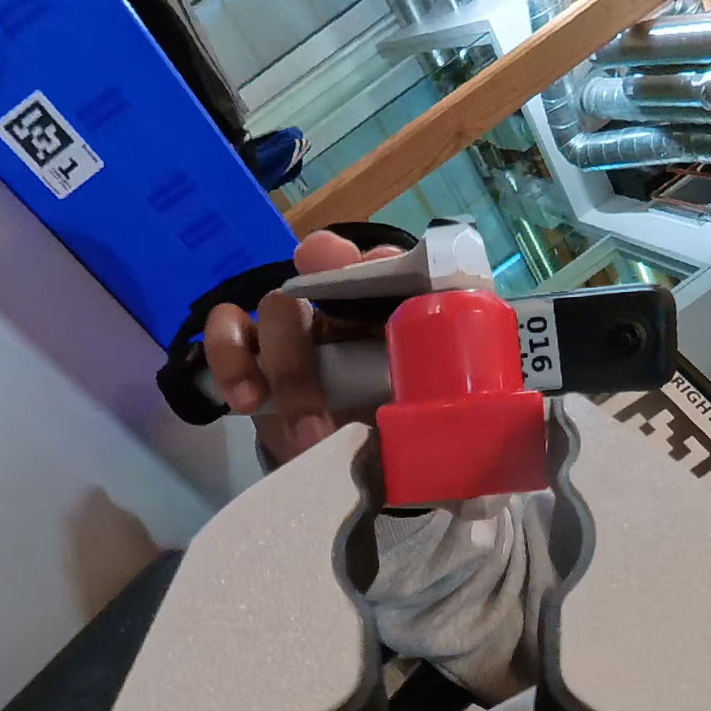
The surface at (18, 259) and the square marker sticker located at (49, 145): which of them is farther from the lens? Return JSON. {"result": "square marker sticker located at (49, 145)"}
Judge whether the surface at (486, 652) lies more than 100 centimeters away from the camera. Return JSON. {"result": false}
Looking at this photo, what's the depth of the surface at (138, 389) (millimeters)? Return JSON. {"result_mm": 350}
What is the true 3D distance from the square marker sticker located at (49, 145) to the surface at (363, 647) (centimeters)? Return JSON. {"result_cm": 37.5}
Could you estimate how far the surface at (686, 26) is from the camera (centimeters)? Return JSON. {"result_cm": 268.9}
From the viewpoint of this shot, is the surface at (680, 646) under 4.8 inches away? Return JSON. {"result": true}
